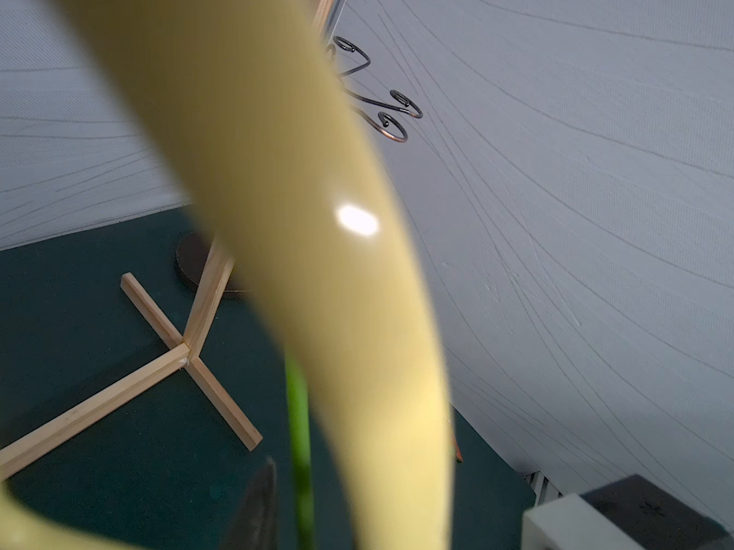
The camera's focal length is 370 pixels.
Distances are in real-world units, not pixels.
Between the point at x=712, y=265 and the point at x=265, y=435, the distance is 21.7 inches.
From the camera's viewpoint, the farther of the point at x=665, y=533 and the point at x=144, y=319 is the point at x=144, y=319.
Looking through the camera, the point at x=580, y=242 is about 20.8 inches away.
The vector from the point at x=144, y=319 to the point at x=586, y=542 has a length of 19.2 inches.
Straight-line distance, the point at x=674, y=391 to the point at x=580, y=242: 8.5 inches.
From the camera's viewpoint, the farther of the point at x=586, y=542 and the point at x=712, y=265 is the point at x=712, y=265.
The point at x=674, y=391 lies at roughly 21.0 inches from the camera.
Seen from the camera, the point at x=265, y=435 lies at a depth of 17.4 inches.
